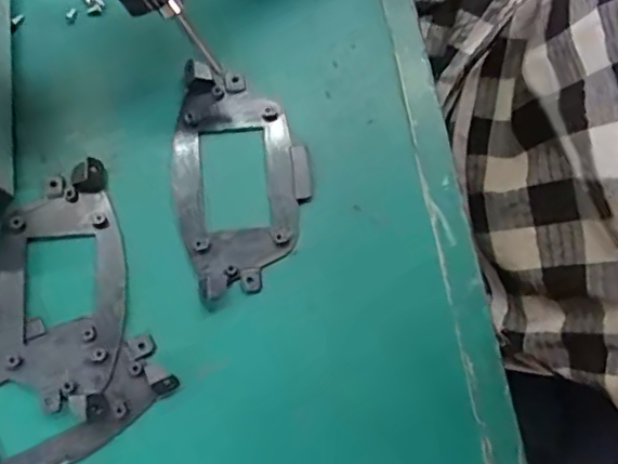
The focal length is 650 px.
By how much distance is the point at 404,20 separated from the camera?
1.186 feet

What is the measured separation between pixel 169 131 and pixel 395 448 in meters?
0.203

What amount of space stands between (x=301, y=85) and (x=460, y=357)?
16.6 cm

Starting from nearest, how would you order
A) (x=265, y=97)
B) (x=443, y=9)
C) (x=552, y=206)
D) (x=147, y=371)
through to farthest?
(x=147, y=371), (x=265, y=97), (x=552, y=206), (x=443, y=9)

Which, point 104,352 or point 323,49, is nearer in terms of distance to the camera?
point 104,352

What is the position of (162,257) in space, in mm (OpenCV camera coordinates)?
(-74, 13, 330)

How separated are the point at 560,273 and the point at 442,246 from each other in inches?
5.54

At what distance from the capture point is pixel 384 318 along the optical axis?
335 mm

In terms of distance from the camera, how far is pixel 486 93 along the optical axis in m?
0.472

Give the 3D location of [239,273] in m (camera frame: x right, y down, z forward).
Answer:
(-0.035, 0.021, 0.328)

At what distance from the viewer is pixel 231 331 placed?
1.066 ft

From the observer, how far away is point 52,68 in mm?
355

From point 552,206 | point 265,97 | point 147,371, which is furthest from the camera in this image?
point 552,206

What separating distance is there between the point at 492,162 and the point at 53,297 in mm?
303

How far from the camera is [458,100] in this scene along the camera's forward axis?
48.4cm

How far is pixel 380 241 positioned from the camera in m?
0.337

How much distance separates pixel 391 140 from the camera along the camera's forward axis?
350 mm

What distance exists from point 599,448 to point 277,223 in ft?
1.276

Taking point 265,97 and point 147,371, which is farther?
point 265,97

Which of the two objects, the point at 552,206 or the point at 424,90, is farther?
the point at 552,206

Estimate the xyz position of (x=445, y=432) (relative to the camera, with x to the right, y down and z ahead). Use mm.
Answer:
(68, 100, 322)

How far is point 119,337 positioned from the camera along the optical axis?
0.320 metres

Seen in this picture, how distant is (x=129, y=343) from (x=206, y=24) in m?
0.179
